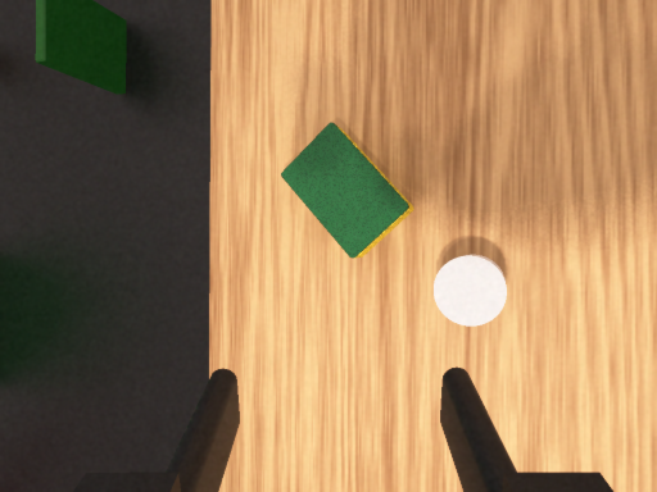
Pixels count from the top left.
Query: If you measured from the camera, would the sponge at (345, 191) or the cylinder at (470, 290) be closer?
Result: The cylinder.
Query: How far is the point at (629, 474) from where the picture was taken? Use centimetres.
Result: 39.6 cm.
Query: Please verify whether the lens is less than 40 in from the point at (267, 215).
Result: Yes.
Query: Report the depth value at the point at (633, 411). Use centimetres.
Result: 39.5 cm.
